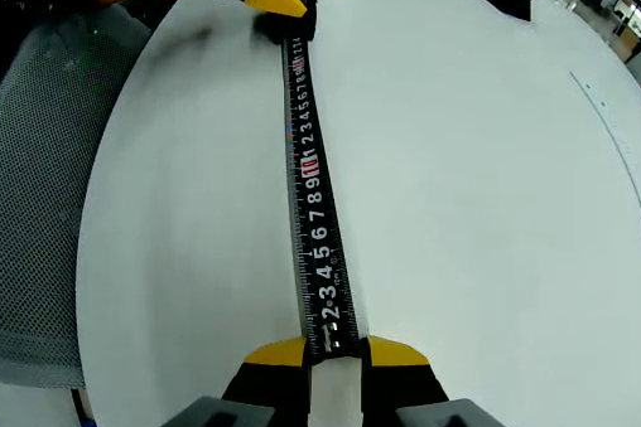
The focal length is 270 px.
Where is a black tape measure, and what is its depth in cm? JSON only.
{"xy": [332, 336], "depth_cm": 10.9}
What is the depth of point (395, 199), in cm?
15.4
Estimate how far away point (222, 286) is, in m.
0.134
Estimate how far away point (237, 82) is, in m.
0.189
